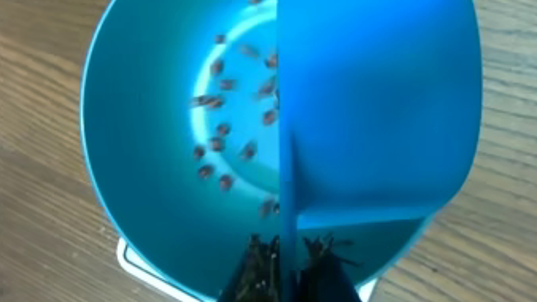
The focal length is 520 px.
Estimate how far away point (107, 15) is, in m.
0.231
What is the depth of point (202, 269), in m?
0.231
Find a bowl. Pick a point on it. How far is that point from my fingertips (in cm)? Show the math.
Where the fingertips would meet: pixel (302, 272), depth ≈ 9.5 cm
Bowl: pixel (186, 221), depth ≈ 25.5 cm
Forward = object depth - fingertip depth = 25.5 - 9.5 = 16.0 cm
Right of the fingertips ≈ -5.8 cm
Down from the fingertips ≈ 3.4 cm
Total distance = sqrt(forward^2 + right^2 + down^2) = sqrt(16.0^2 + (-5.8)^2 + 3.4^2) = 17.4 cm
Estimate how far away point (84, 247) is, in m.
0.344
